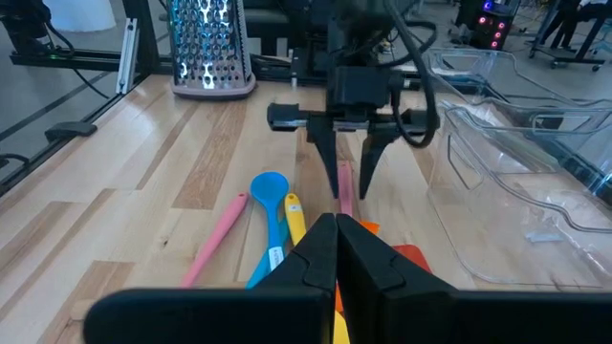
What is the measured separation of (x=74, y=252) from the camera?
0.941 ft

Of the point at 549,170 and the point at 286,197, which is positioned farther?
the point at 549,170

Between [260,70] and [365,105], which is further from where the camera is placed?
[260,70]

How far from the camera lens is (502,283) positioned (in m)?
0.290

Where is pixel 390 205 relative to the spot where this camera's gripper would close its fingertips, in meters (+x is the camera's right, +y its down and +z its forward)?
(0.087, 0.018, 0.260)

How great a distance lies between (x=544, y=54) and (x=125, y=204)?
5118 mm

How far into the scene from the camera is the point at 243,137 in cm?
47.5

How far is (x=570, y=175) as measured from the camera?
1.469 feet

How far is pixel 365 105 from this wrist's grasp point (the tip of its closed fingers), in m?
0.199

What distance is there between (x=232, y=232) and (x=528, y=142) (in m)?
0.497

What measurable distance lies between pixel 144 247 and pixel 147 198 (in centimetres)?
7.5

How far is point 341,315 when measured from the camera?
0.226m

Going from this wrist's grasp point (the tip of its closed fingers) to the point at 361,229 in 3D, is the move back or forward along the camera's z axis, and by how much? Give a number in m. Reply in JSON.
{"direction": "back", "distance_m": 0.020}

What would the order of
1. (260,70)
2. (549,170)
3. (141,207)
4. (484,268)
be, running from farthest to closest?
(260,70) → (549,170) → (141,207) → (484,268)

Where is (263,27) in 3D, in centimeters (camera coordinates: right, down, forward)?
(-14.4, -47.8, 99.7)

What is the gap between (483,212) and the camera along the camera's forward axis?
37.1 centimetres

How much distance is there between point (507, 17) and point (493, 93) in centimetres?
413.8

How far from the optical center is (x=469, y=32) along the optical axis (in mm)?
3989

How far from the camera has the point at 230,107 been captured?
55.5cm

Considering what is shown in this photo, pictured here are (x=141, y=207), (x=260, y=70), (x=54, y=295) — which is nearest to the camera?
(x=54, y=295)

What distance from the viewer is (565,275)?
0.991ft

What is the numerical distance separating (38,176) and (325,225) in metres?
0.432

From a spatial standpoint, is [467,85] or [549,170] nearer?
[549,170]

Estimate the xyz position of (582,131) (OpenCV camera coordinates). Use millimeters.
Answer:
(400, -64, 448)

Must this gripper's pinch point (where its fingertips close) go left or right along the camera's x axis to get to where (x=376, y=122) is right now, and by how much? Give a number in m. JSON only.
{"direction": "right", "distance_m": 0.060}

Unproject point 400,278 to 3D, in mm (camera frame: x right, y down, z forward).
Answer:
(18, 21, 62)

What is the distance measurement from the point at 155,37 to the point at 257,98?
277 millimetres
